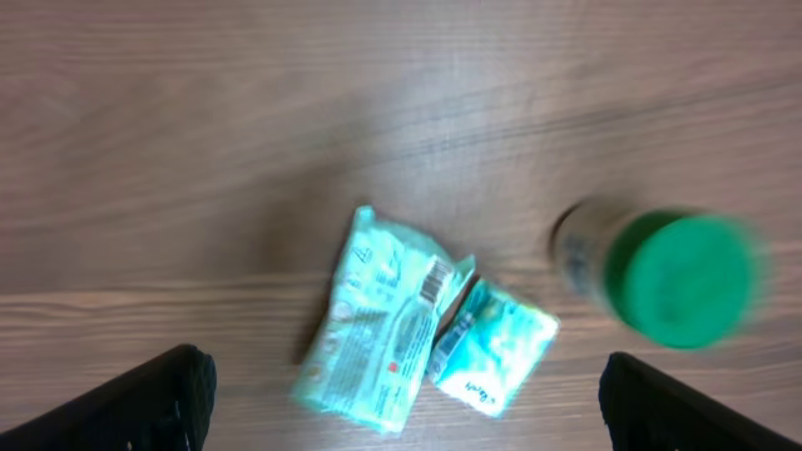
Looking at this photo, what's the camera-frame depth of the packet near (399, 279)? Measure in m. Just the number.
0.244
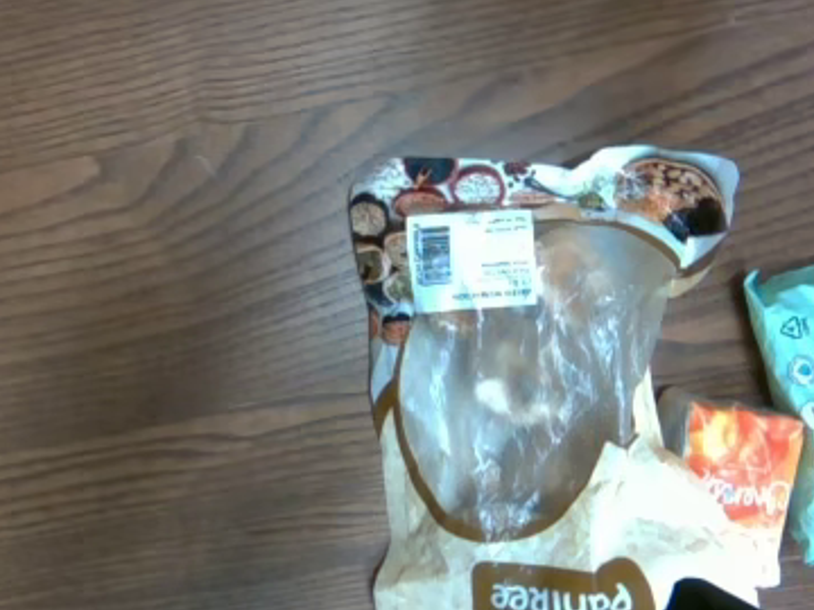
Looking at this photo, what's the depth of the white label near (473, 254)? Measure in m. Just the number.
0.285
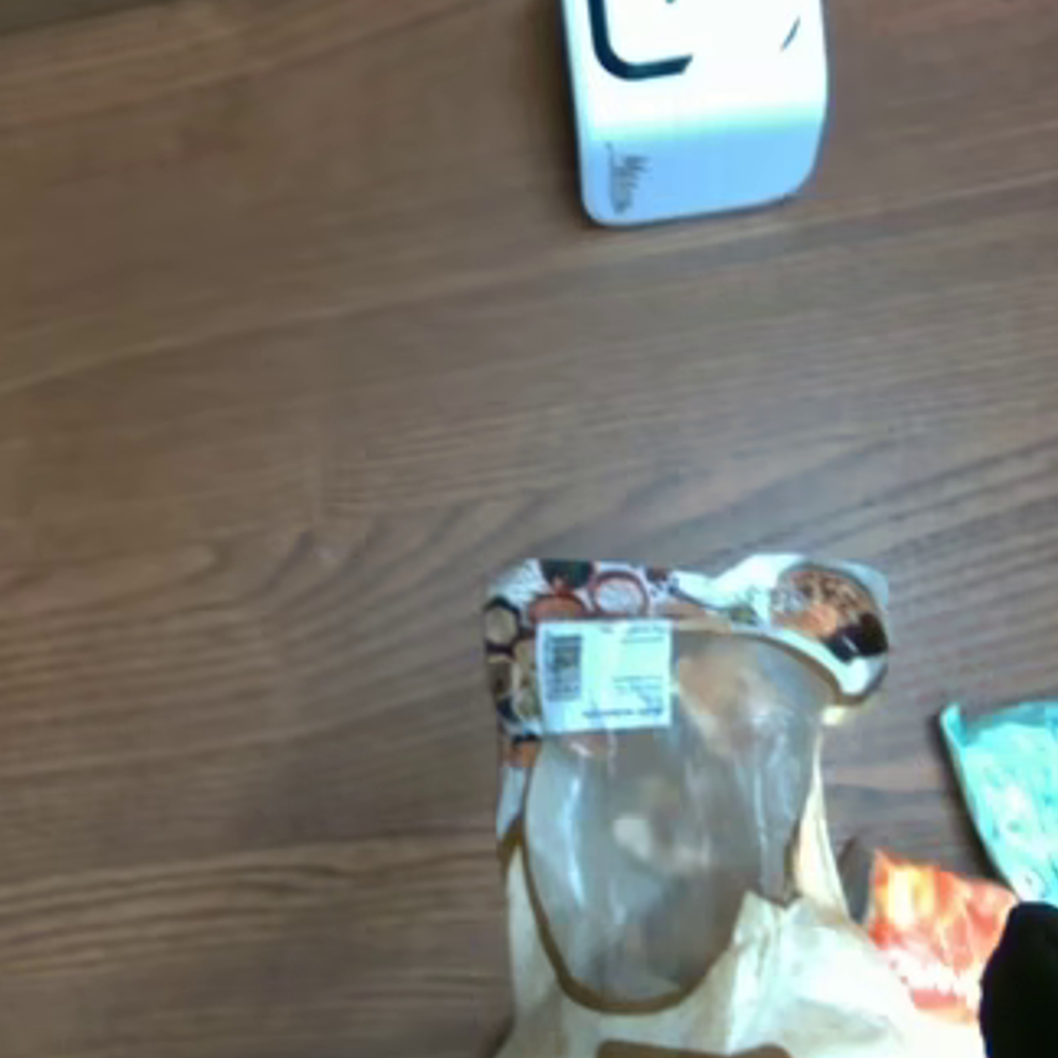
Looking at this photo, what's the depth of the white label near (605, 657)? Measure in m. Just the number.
0.372
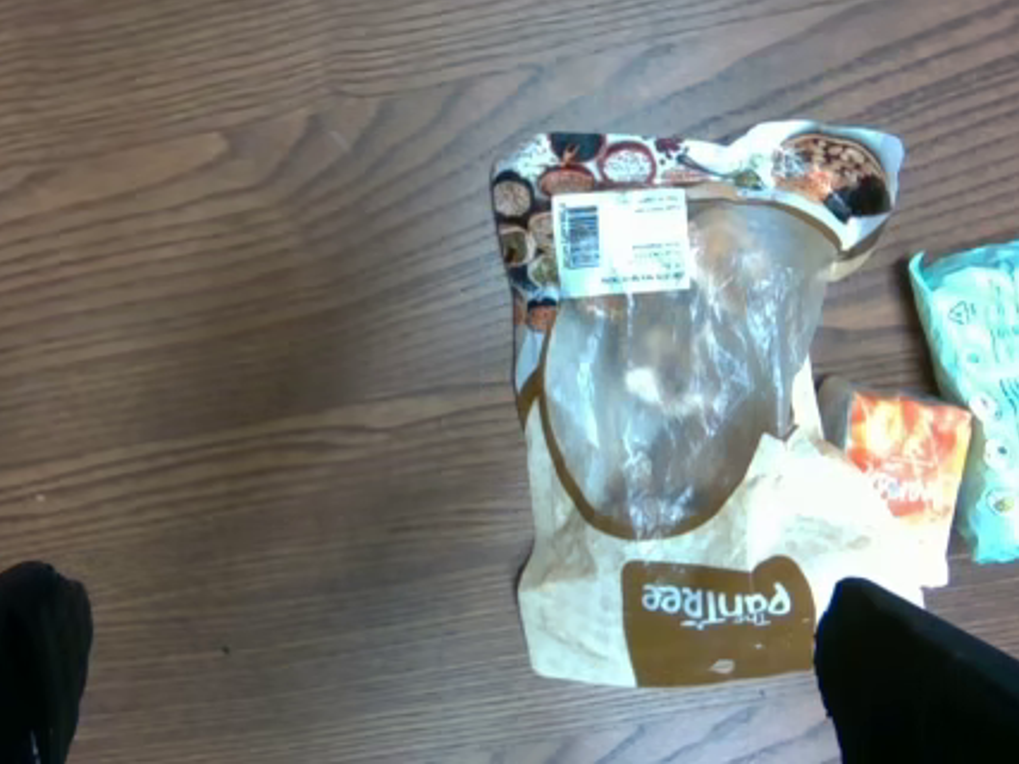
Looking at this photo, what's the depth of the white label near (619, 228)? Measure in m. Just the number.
0.286
